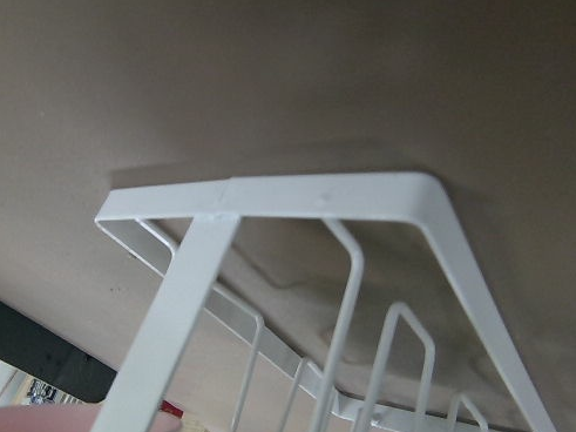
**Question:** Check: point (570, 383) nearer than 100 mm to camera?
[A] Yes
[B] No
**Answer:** [B] No

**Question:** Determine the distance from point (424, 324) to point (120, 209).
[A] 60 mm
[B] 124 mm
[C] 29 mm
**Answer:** [B] 124 mm

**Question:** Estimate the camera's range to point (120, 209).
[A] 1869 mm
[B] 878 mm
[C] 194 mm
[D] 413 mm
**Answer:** [C] 194 mm

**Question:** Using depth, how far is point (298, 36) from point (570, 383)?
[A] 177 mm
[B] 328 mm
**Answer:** [A] 177 mm

